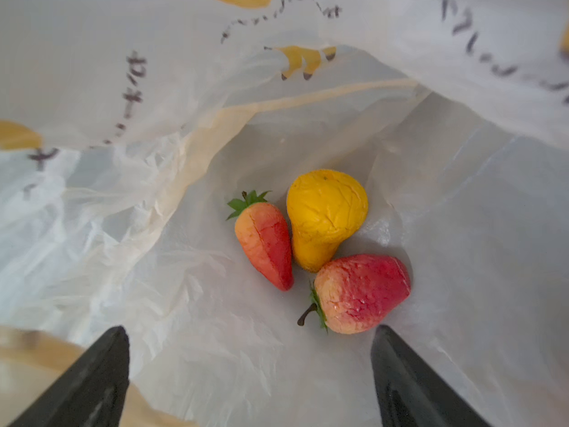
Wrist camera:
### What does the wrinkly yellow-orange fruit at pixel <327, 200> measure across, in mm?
Roughly 72 mm.

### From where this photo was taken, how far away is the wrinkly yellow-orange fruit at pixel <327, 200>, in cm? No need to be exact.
Roughly 24 cm.

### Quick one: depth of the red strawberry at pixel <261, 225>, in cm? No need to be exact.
Roughly 27 cm.

